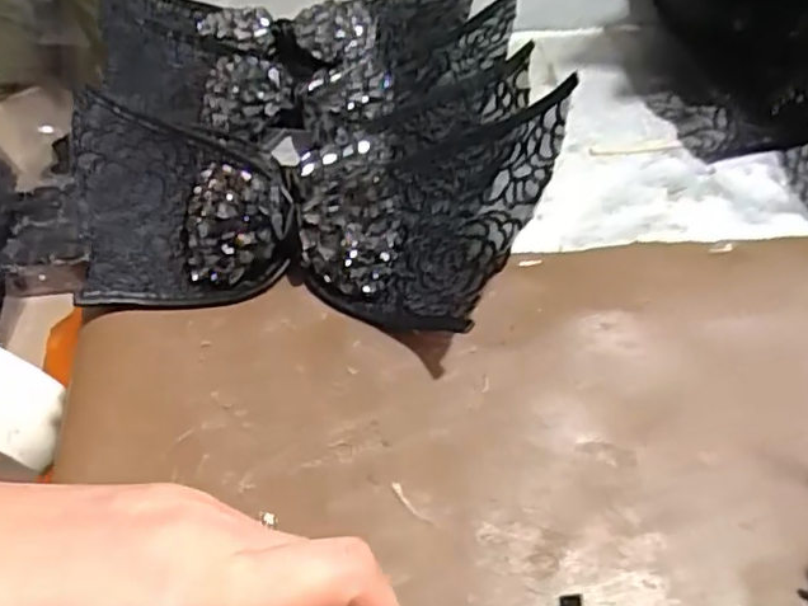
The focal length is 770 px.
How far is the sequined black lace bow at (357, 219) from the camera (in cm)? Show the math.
Endpoints: (76, 180), (556, 165)
Physical size ≈ 20.0 cm
Apparent size = sqrt((556 - 76)^2 + (180 - 165)^2) = 480 px
Depth = focal length * physical size / apparent size = 770 * 20.0 / 480 = 32.1 cm
